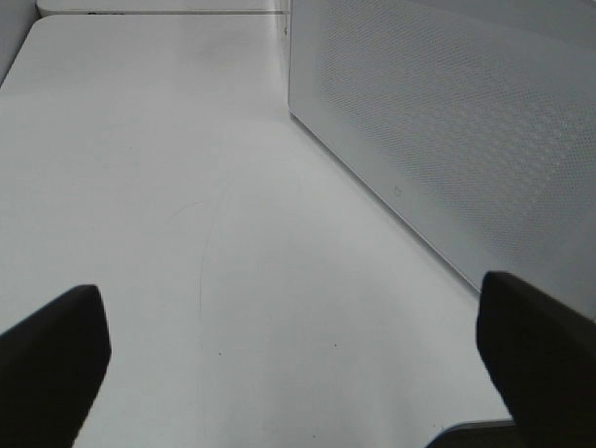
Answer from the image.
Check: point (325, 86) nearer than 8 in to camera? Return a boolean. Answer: false
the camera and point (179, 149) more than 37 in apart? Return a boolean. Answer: false
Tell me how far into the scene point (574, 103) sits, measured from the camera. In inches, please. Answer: Looks like 9.8 in.
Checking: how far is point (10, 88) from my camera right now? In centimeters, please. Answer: About 54.5 cm.
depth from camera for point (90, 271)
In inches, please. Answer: Around 15.5 in.
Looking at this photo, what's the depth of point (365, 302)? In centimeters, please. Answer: Close to 37.7 cm.
